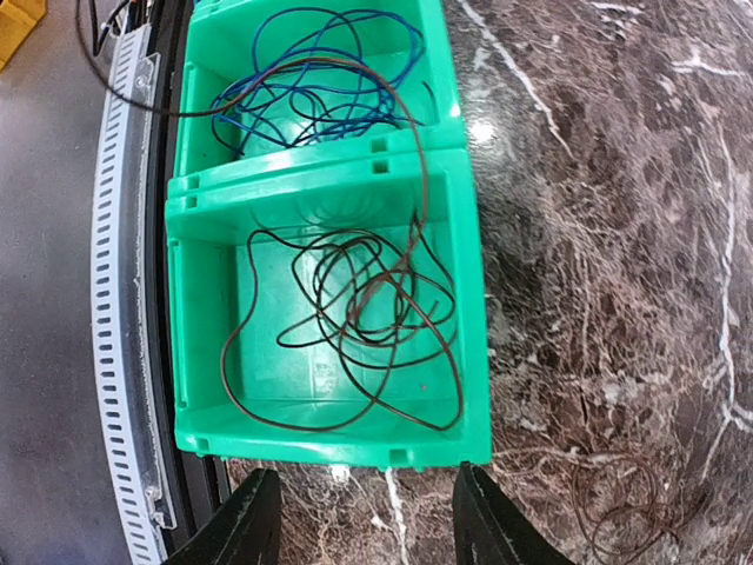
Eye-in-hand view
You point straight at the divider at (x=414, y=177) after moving 2 cm right and 6 cm up.
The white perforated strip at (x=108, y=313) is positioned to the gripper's left.
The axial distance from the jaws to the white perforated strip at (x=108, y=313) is 18 cm.
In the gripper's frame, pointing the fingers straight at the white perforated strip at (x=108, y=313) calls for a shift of 21 cm left and 5 cm down.
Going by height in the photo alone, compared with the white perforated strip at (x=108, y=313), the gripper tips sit lower.
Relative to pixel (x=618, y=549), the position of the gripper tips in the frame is higher.
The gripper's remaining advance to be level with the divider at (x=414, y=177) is 9 cm.
